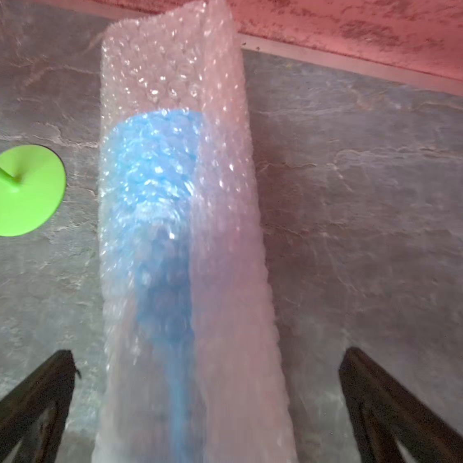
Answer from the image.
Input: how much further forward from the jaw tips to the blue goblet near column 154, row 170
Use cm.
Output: The blue goblet near column 154, row 170 is 5.9 cm ahead.
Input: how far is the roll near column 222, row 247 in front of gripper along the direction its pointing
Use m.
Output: Around 0.041 m to go.
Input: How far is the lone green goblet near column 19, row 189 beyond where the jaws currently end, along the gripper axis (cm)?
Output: 14.4 cm from the fingertips.
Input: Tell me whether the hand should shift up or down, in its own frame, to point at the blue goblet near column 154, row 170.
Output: You'd move up.
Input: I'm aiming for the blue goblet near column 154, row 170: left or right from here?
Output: I'd say left.
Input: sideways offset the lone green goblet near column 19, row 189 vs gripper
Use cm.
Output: About 14.9 cm left.
